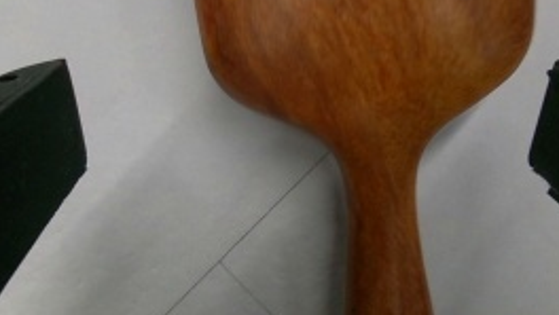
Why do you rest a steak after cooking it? Resting helps the meat hold on to its juices when you cut it.
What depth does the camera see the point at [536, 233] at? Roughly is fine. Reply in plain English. 14 cm or so.
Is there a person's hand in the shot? No, there's no hand in view.
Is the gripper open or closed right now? The gripper is open, with its jaws well apart.
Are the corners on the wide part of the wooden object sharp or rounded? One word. Rounded
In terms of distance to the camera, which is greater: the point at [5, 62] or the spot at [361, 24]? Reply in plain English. The point at [5, 62] is farther.
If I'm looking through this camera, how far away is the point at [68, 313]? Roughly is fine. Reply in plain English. Around 14 cm.
